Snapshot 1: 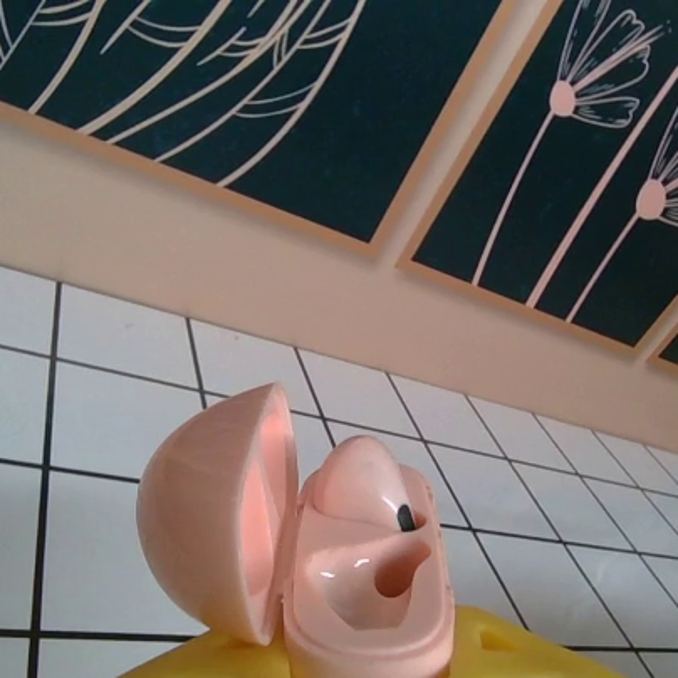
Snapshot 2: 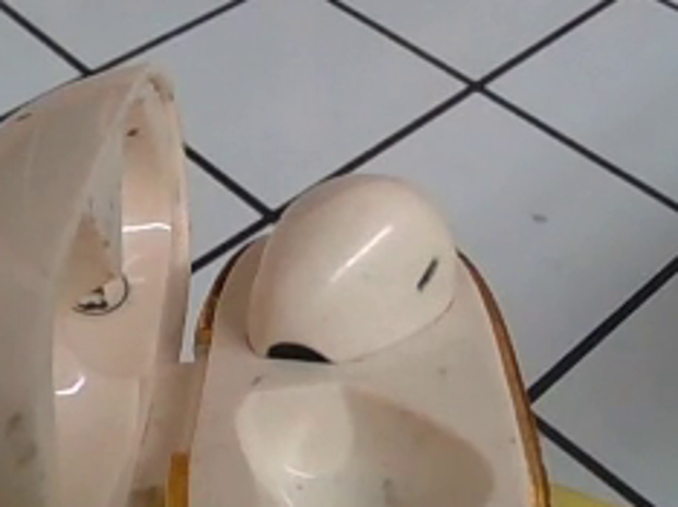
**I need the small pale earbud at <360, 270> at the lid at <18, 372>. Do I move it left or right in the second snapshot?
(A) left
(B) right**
(A) left

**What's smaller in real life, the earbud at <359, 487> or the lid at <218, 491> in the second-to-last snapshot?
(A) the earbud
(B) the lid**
(A) the earbud

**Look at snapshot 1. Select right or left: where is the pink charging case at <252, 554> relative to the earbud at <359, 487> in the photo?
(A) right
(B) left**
(B) left

